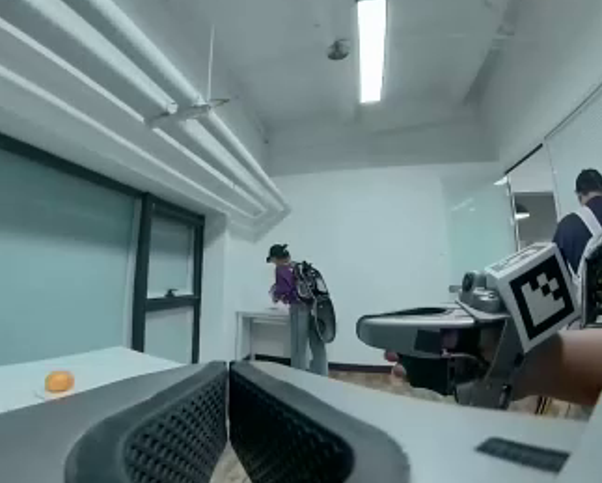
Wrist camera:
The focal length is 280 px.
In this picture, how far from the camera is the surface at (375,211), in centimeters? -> 359.7
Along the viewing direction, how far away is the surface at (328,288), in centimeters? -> 358.4
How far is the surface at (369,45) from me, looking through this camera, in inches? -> 75.7
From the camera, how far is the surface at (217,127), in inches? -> 59.5
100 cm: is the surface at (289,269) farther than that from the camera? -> yes
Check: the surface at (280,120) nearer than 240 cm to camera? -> no
